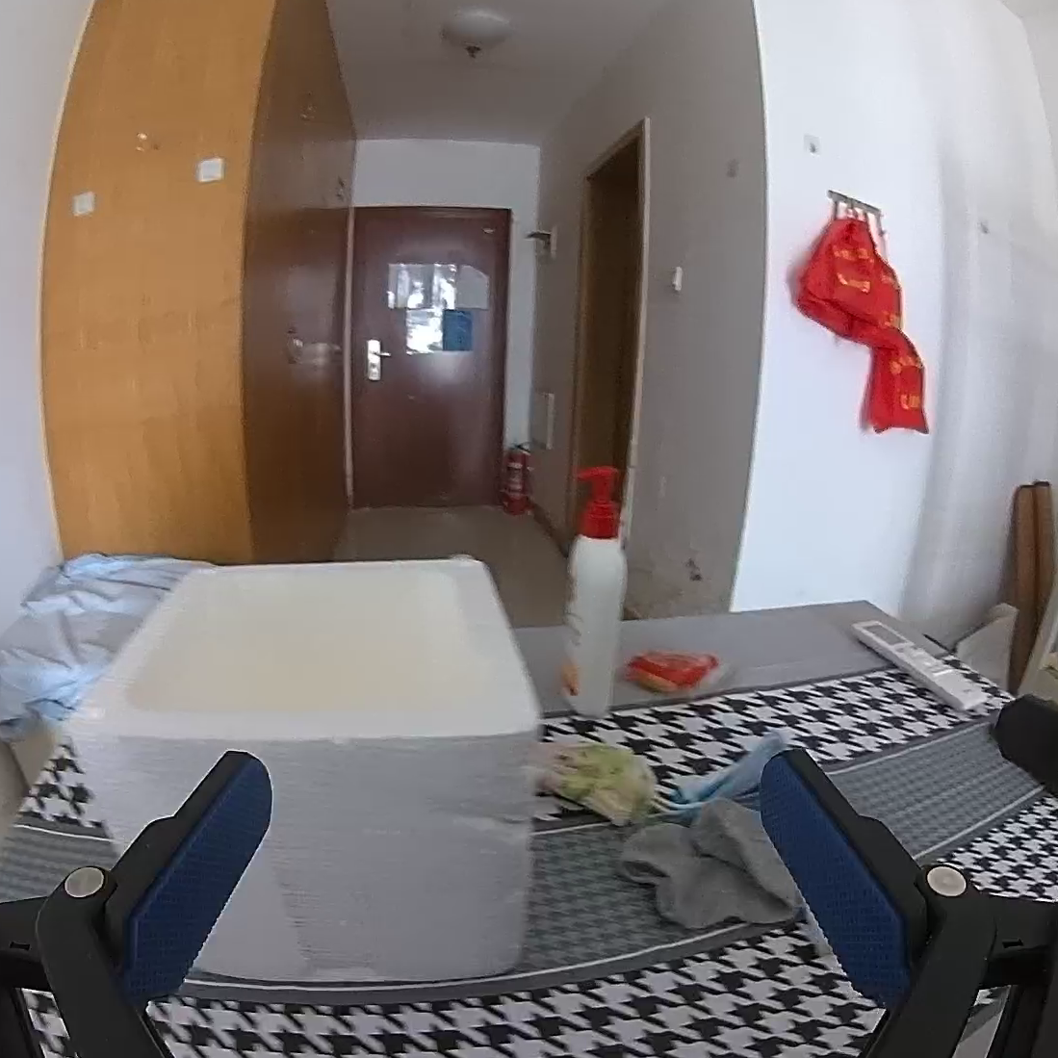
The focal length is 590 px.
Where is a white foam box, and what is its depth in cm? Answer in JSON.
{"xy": [318, 732], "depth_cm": 18.4}
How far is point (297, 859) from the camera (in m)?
0.20
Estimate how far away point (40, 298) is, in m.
1.01
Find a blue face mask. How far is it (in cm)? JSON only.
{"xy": [722, 775], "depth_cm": 35.7}
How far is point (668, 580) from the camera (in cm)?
196.6
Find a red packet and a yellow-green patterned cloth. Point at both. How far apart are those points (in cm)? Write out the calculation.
Red packet: at (674, 669), depth ~ 50.9 cm
Yellow-green patterned cloth: at (602, 775), depth ~ 36.9 cm
Difference across the image ~ 9.8 cm
Depth difference = 50.9 - 36.9 = 14.0 cm
Total distance = sqrt(difference across the image**2 + depth difference**2) = sqrt(9.8**2 + 14.0**2) = 17.1 cm
